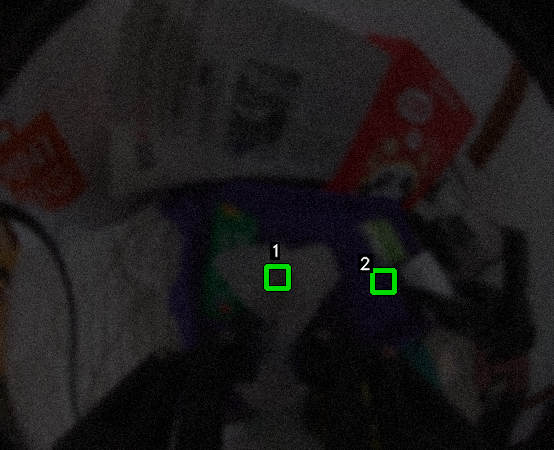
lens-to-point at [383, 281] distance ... 0.25 m
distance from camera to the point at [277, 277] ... 0.10 m
